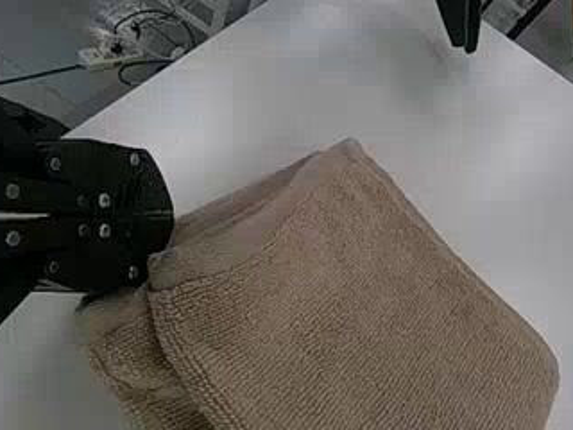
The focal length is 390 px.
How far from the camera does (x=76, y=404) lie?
16.4cm

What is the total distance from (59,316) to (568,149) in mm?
522

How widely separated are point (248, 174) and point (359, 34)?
0.779ft

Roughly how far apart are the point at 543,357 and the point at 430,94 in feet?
0.856

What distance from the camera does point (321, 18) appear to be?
38.8 centimetres

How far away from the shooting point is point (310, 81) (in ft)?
1.080

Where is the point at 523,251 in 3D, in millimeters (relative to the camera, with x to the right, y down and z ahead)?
(198, 31, 315)

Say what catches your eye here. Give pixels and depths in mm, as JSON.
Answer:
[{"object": "towel", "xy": [357, 296], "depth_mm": 228}]

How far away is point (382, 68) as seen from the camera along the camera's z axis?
381 millimetres

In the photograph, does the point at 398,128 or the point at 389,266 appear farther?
the point at 398,128

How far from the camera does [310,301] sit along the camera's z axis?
0.212 meters

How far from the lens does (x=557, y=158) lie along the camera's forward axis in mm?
419

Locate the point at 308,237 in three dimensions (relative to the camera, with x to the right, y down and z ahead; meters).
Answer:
(0.014, 0.013, 0.232)

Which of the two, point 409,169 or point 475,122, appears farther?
point 475,122

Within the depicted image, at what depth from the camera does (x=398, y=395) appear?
204 millimetres

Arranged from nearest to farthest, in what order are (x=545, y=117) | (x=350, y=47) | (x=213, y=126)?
1. (x=213, y=126)
2. (x=350, y=47)
3. (x=545, y=117)

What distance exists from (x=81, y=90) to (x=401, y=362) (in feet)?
4.185

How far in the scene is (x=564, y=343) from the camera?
0.913ft
